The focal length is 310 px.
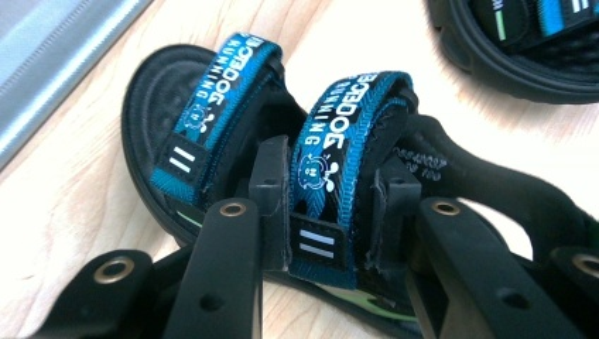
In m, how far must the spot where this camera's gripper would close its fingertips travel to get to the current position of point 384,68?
0.10

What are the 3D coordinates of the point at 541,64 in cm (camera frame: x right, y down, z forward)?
(12.4, -5.4, 15.6)

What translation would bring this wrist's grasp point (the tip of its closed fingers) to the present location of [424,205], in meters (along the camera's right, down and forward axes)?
(0.026, 0.014, -0.031)

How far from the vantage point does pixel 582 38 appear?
0.517ft

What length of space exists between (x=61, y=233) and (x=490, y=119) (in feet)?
0.79

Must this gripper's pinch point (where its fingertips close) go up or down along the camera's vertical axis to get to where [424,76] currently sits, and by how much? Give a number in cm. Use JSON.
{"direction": "up", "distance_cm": 5.0}

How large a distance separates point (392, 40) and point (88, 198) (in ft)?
0.62

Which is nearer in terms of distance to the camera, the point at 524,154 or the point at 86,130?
the point at 86,130

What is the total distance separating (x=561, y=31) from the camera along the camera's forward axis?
0.14 metres

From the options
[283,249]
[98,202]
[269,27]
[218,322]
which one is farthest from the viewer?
[269,27]

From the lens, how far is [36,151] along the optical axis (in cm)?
15.4

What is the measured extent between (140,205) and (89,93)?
2.59 inches

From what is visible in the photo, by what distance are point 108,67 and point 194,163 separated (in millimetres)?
114

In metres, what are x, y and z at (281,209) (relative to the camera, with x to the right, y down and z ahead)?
(-0.005, 0.011, 0.081)

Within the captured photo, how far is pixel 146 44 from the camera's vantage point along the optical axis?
16.8 cm

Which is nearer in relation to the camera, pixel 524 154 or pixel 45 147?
pixel 45 147

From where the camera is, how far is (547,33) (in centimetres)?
13.7

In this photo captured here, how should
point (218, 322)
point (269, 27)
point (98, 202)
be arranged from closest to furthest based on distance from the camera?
point (218, 322) → point (98, 202) → point (269, 27)

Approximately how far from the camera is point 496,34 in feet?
0.51

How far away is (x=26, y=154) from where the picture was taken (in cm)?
15.3

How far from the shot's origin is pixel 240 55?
0.309ft

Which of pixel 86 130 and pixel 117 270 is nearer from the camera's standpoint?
pixel 117 270

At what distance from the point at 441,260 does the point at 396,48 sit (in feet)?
0.50

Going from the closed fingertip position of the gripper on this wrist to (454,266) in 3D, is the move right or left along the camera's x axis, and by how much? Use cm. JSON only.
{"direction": "right", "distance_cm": 2.4}

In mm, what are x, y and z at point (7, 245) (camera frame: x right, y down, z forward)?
(-140, 36, 146)

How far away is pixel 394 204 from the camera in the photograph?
81 millimetres

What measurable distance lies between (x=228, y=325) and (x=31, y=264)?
15.5 cm
